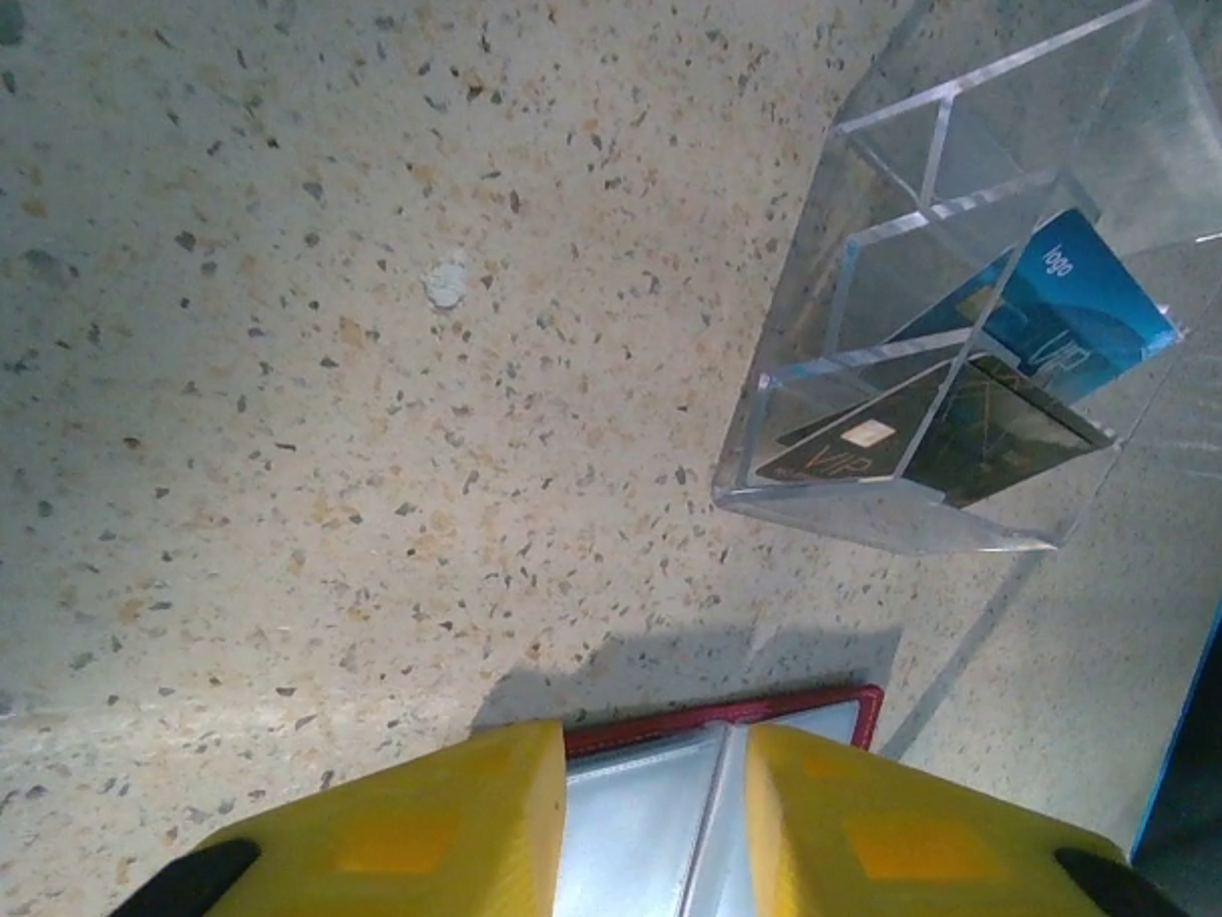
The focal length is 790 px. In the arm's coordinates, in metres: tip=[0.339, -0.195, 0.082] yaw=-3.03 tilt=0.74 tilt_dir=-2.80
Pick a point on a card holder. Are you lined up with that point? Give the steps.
Card holder: pixel (804, 704)
Going straight down, the gripper lands at: (399, 572)
Gap right in the image ≈ 0.116 m
Gap up in the image ≈ -0.076 m
Image right, in the arm's axes = (cos(yaw), sin(yaw)) = (cos(-3.03), sin(-3.03)) = (-0.994, -0.111)
Image up, in the arm's axes = (-sin(yaw), cos(yaw)) = (0.111, -0.994)
Move = gap right * image right + gap up * image up = 0.116 * (-0.994, -0.111) + (-0.076) * (0.111, -0.994) = (-0.124, 0.063) m
New position = tip + move = (0.339, -0.195) + (-0.124, 0.063) = (0.215, -0.132) m
Length of the move = sqrt((-0.124)^2 + 0.063^2) = 0.139 m
Lined up (within 0.02 m)? 0.139 >= 0.02, so no
